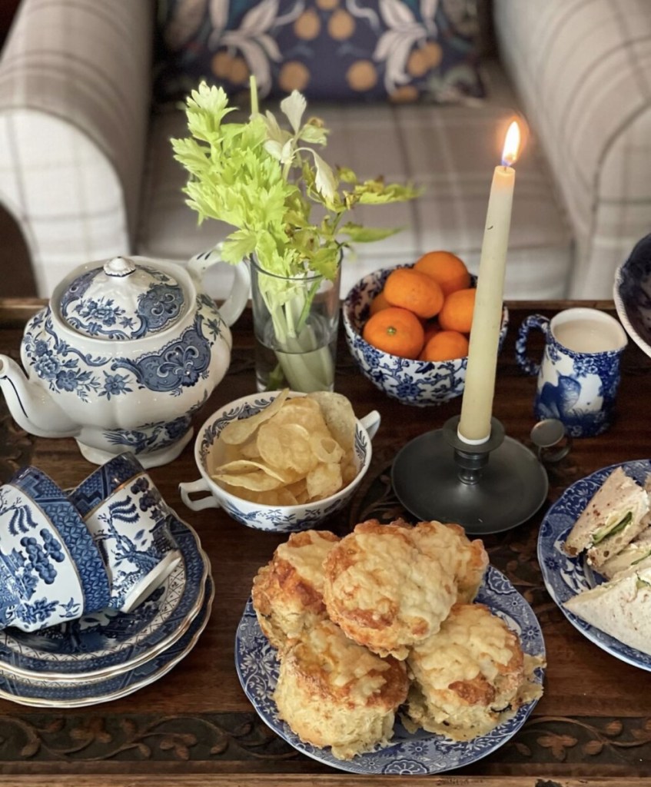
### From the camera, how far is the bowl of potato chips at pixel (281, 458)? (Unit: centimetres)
The bowl of potato chips at pixel (281, 458) sits about 107.6 centimeters away.

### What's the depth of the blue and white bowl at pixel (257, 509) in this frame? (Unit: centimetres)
I'd say 106.1 centimeters.

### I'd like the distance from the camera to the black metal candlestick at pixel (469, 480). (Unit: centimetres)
Approximately 114.0 centimeters.

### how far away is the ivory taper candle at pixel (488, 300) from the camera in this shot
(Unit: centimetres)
102.6 centimeters or so.

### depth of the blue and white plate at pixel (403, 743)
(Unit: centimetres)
I'd estimate 95.6 centimeters.

